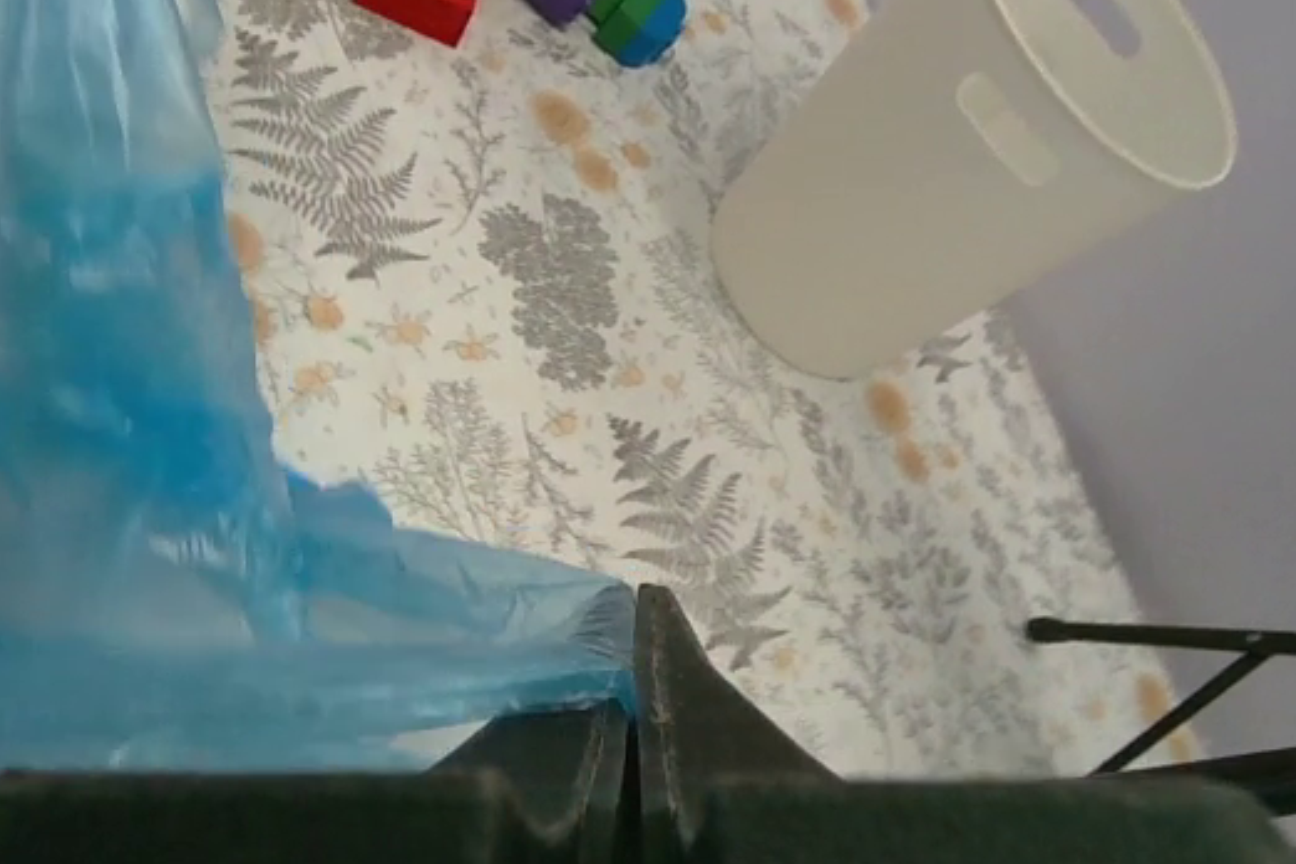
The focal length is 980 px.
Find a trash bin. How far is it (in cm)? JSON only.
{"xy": [1034, 98], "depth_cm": 43.0}
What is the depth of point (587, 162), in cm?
60.9
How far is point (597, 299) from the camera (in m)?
0.572
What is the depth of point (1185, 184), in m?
0.455
